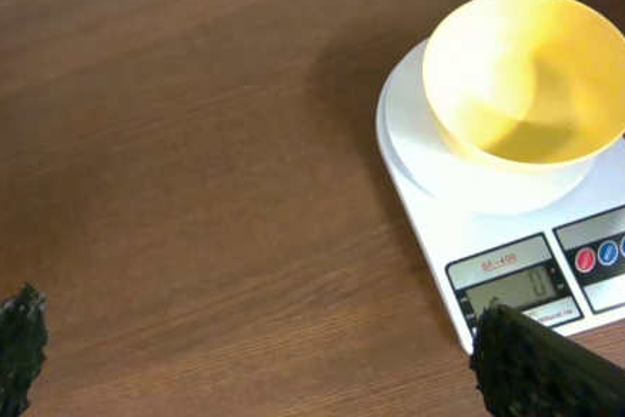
the yellow bowl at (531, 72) distance from fingertips	30.2 centimetres
jaw tip to the white scale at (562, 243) distance	27.7 centimetres
